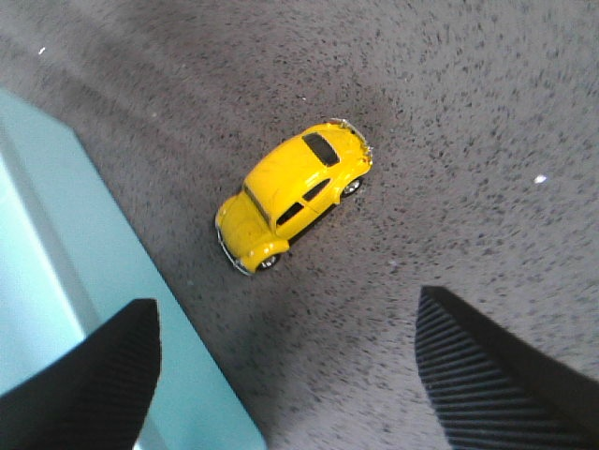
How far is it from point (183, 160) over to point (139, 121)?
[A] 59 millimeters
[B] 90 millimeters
[A]
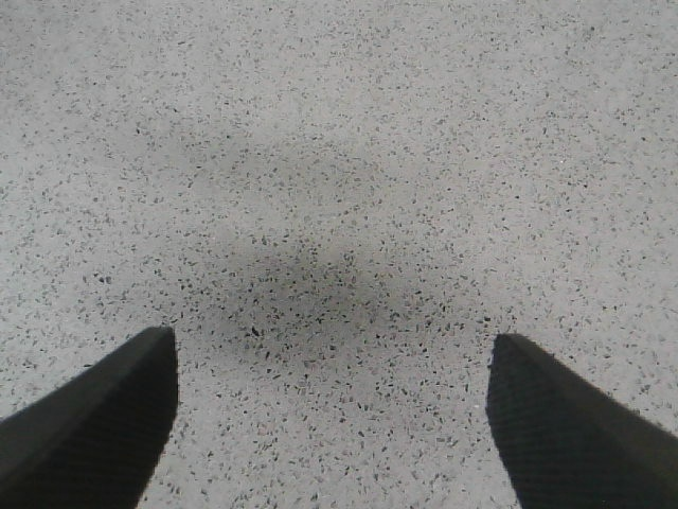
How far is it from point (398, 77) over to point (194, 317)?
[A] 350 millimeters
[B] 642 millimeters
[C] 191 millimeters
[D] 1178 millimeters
[C]
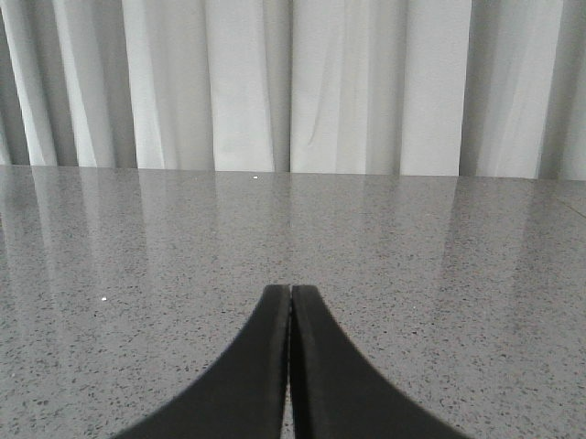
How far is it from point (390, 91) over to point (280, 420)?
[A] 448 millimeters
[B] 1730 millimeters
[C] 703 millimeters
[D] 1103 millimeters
[C]
